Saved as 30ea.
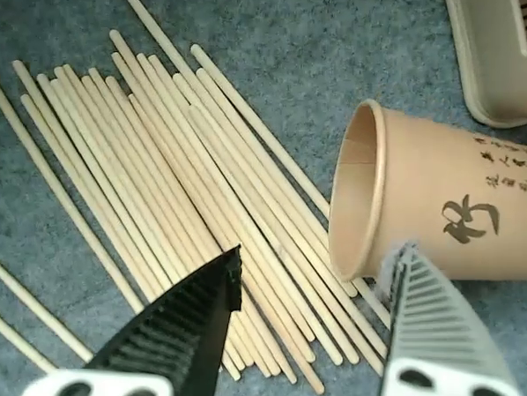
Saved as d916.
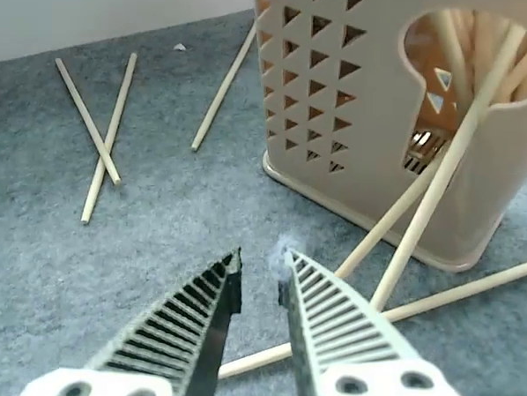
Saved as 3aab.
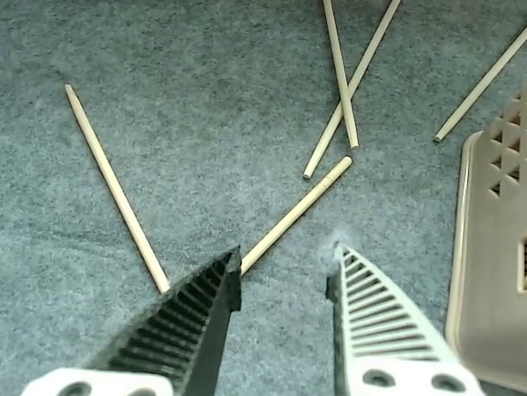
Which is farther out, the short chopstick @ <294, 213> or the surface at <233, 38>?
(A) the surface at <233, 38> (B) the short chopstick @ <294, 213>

(A) the surface at <233, 38>

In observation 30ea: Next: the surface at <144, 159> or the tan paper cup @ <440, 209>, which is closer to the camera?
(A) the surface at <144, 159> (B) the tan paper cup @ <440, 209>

(B) the tan paper cup @ <440, 209>

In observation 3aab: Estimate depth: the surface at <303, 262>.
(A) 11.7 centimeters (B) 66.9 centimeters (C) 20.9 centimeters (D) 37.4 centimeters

(C) 20.9 centimeters

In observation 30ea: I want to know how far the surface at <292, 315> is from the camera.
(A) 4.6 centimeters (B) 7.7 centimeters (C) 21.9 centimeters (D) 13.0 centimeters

(C) 21.9 centimeters

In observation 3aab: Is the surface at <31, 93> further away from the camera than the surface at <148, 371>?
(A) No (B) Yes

(B) Yes

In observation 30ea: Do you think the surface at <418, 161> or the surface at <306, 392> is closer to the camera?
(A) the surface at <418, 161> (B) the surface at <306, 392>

(A) the surface at <418, 161>

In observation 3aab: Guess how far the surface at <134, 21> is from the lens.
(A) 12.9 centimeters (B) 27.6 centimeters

(B) 27.6 centimeters

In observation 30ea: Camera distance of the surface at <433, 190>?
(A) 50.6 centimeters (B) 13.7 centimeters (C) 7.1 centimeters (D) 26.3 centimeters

(B) 13.7 centimeters

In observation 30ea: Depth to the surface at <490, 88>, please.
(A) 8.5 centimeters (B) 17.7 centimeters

(B) 17.7 centimeters

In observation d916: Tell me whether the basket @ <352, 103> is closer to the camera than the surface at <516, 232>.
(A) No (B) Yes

(B) Yes

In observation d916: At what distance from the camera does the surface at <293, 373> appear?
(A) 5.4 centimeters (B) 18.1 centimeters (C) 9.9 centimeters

(B) 18.1 centimeters

